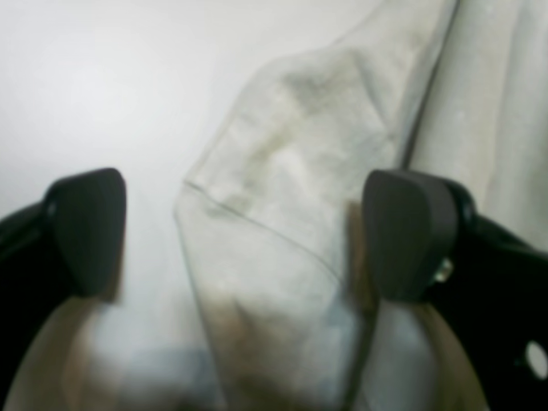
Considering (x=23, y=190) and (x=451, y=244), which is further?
(x=23, y=190)

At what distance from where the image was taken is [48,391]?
99 millimetres

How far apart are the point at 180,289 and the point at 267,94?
0.082 meters

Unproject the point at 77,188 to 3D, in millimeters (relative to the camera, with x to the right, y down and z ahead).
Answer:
(-46, -4, 68)

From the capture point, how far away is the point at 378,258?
0.286ft

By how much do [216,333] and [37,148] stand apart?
0.091 meters

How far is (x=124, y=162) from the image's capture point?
110mm

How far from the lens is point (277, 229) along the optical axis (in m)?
0.119

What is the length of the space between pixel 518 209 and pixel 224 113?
0.142 m

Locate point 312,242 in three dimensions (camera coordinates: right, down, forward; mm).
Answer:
(14, 14, 121)

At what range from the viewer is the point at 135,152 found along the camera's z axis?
11.1 centimetres

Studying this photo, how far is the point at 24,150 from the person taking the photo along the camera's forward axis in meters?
0.100

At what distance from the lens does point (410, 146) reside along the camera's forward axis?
0.140 metres

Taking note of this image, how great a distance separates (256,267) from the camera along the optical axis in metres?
0.115

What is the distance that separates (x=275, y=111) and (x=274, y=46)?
0.027m

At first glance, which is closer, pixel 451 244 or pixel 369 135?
pixel 451 244
